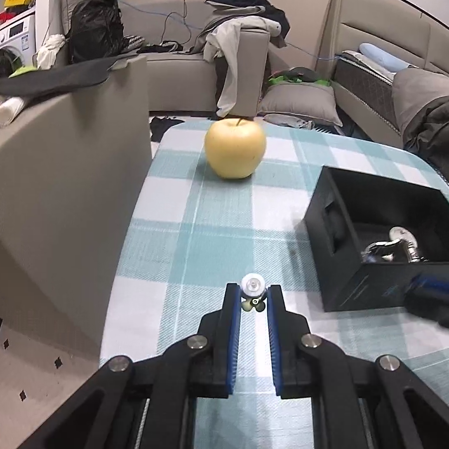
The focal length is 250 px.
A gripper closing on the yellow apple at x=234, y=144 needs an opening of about 7.0 cm.
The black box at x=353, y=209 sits 26.8 cm from the camera.
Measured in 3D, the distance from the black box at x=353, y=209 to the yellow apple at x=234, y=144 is 15.0 cm.
